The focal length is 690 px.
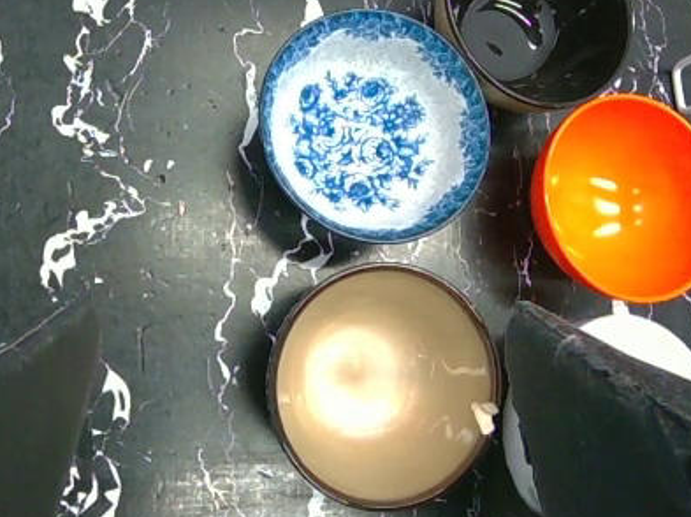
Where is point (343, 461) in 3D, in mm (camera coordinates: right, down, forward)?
(-1, 97, 338)

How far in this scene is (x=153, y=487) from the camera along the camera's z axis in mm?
342

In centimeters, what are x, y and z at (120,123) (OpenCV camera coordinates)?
(-11.8, -7.1, 35.3)

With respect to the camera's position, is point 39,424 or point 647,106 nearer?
point 39,424

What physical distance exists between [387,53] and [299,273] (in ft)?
0.414

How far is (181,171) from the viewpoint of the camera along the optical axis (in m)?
0.360

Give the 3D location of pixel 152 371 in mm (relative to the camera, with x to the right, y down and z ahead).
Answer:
(-98, 57, 347)

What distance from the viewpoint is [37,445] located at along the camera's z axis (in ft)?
0.379

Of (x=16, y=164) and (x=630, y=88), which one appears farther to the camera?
(x=630, y=88)

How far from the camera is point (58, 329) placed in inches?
4.92

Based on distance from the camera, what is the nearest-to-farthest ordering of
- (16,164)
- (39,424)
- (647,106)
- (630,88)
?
(39,424)
(16,164)
(647,106)
(630,88)

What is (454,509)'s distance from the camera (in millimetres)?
386

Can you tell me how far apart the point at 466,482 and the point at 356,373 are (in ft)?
0.295

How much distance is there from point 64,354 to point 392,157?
0.908 ft

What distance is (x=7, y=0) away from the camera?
0.342 metres

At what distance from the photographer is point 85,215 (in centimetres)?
34.4

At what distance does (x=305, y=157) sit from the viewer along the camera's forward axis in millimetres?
365

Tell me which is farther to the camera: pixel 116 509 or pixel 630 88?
pixel 630 88

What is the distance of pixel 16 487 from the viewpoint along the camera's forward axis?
0.108 meters

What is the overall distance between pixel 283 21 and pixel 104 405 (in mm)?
228

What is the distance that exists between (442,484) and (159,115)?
0.233 metres

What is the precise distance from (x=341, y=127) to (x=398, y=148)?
0.110ft

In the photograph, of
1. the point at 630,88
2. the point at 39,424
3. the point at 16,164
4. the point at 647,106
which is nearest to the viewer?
the point at 39,424
